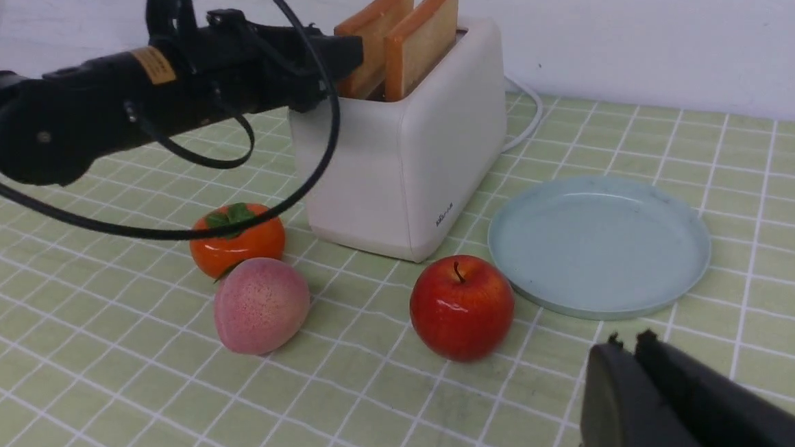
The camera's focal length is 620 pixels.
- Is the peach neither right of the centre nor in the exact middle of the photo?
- Yes
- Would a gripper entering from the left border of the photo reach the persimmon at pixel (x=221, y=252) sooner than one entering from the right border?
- Yes
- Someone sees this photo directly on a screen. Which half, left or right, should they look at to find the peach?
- Left
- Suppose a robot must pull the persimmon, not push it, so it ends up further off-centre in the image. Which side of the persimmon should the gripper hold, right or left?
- Left
